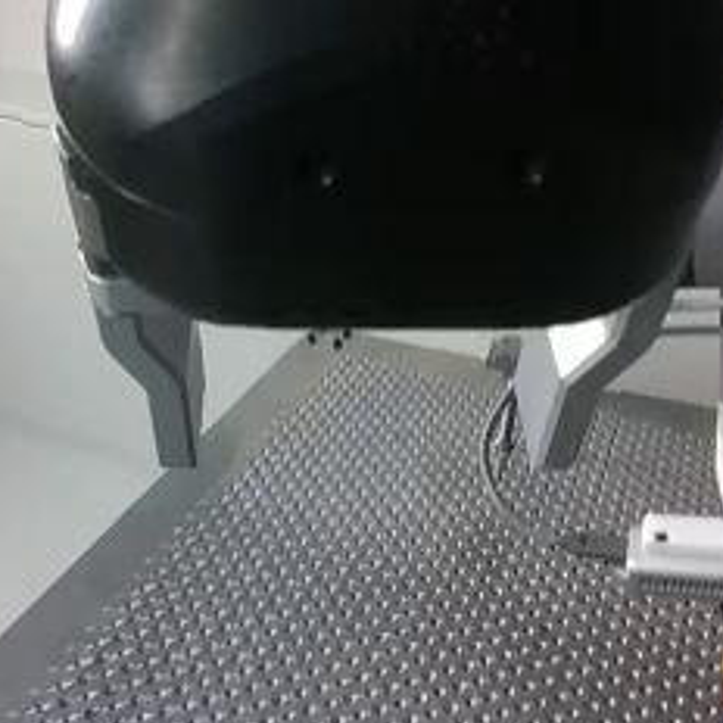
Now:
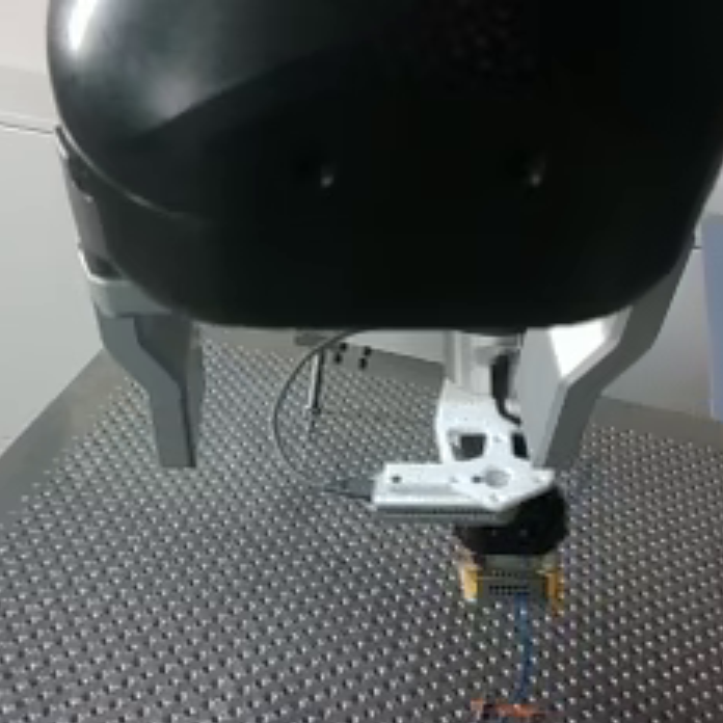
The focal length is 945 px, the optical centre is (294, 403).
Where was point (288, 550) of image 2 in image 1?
[476, 609]
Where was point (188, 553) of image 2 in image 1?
[357, 605]
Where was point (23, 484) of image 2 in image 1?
[176, 514]
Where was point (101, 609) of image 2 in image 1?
[254, 664]
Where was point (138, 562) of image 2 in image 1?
[299, 611]
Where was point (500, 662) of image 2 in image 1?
out of view
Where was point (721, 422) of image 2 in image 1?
out of view
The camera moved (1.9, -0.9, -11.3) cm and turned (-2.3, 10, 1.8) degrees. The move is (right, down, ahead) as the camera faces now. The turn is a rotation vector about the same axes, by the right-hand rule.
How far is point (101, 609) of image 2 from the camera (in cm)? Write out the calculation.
In image 1: (254, 664)
Lens distortion: small
Corrected for the turn = (254, 664) rotated by (2.3, -10, -1.8) degrees = (95, 633)
Disparity in y = 633 − 609 = 24 px
Pixels from centre = 633 − 403 = 230 px
Depth = (focal length × move down − pixels from centre × move ahead) / disparity = (945 × (-0.9) − 230 × (-11.3)) / 24 = (-850.5 − (-2599)) / 24 = 1748.5 / 24 = 72.9 cm
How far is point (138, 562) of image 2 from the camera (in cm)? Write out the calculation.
In image 1: (299, 611)
Lens distortion: small
Corrected for the turn = (299, 611) rotated by (2.3, -10, -1.8) degrees = (139, 576)
Disparity in y = 576 − 562 = 14 px
Pixels from centre = 576 − 403 = 173 px
Depth = (focal length × move down − pixels from centre × move ahead) / disparity = (945 × (-0.9) − 173 × (-11.3)) / 14 = (-850.5 − (-1954.9)) / 14 = 1104.4 / 14 = 78.9 cm
